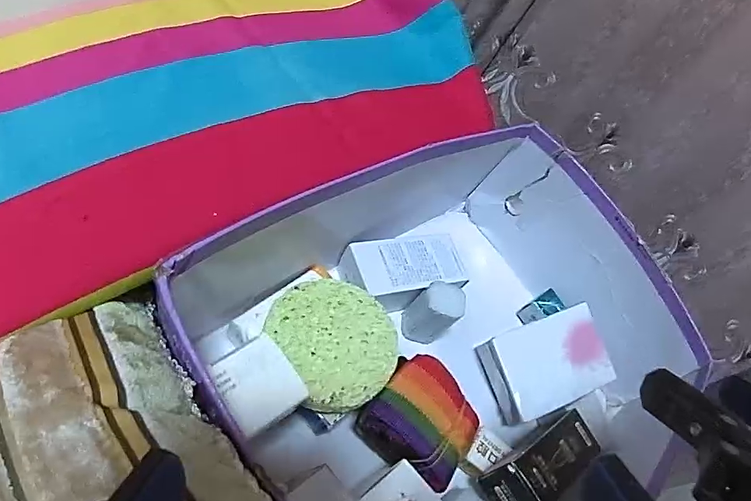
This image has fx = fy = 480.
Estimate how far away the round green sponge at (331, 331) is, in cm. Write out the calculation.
Physical span ≈ 7.7 cm
Edge pixels: (302, 283), (371, 398)
Span in the image = sqrt((371 - 302)^2 + (398 - 283)^2) = 134 px
Distance from the camera = focal length * physical span / span in the image = 480 * 7.7 / 134 = 27.6 cm
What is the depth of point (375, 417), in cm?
26.2
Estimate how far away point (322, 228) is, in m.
0.264
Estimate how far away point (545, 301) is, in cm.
38.3
